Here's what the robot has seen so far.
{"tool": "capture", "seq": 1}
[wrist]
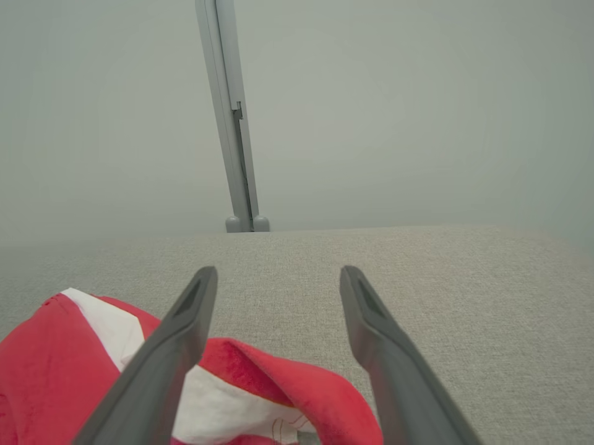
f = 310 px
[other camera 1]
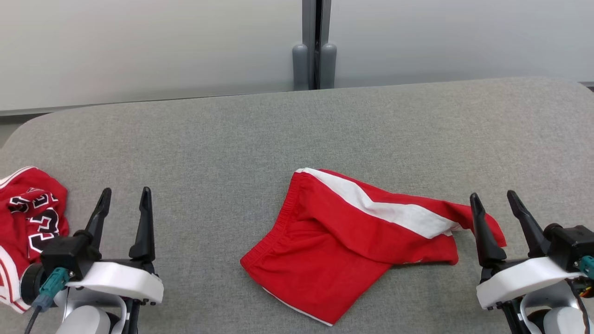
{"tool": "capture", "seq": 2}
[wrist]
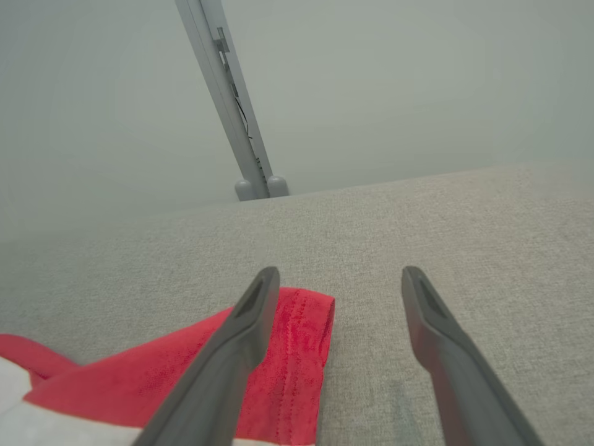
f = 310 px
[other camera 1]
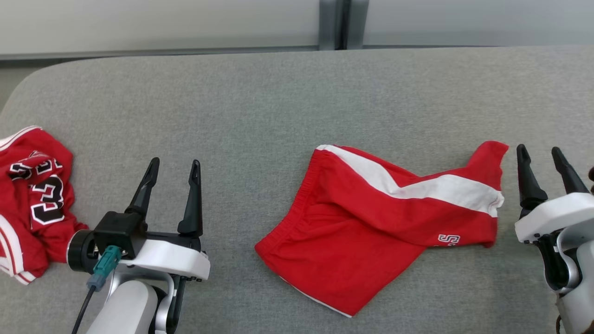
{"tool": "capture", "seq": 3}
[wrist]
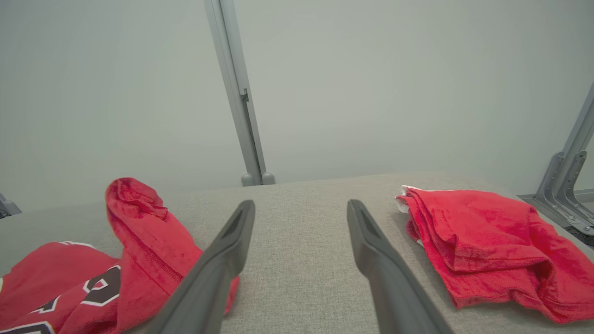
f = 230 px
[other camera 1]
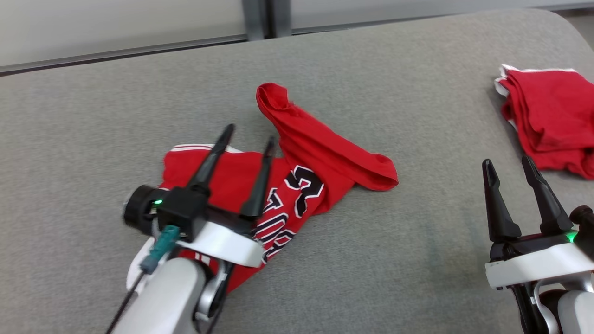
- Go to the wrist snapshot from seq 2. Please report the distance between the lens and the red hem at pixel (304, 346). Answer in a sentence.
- The distance from the camera to the red hem at pixel (304, 346) is 13.9 centimeters.
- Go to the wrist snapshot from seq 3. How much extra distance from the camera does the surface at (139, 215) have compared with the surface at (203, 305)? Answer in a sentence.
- The range offset of the surface at (139, 215) beyond the surface at (203, 305) is 20.8 centimeters.
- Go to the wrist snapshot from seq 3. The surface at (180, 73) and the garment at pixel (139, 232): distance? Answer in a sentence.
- The real-world distance between the surface at (180, 73) and the garment at pixel (139, 232) is approximately 54.4 centimeters.
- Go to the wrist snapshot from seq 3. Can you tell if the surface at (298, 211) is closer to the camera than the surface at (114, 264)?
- No
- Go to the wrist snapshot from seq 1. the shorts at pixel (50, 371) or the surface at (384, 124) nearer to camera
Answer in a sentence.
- In the depth comparison of the shorts at pixel (50, 371) and the surface at (384, 124), the closer one is the shorts at pixel (50, 371).
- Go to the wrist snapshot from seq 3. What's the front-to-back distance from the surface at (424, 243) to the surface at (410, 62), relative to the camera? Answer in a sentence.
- The camera's distance to the surface at (410, 62) is greater than its distance to the surface at (424, 243) by 35.6 centimeters.
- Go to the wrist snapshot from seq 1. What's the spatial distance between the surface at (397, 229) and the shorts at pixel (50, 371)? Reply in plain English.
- Straight-line distance, the surface at (397, 229) to the shorts at pixel (50, 371): 41.2 centimeters.
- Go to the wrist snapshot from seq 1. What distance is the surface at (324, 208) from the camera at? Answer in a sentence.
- From the lens, the surface at (324, 208) is about 75.7 centimeters away.
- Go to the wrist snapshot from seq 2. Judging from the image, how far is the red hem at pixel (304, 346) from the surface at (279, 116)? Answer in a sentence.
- The direct distance between the red hem at pixel (304, 346) and the surface at (279, 116) works out to 52.0 centimeters.
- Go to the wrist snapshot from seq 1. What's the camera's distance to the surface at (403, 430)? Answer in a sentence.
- The z-distance from the camera to the surface at (403, 430) is 5.9 centimeters.
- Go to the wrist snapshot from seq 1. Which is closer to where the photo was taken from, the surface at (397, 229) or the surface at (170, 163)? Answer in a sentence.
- Of the surface at (397, 229) and the surface at (170, 163), the camera is closer to the surface at (397, 229).
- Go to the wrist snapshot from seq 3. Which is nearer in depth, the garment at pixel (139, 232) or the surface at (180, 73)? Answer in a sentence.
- Weighing the garment at pixel (139, 232) against the surface at (180, 73) for camera distance, the nearer is the garment at pixel (139, 232).
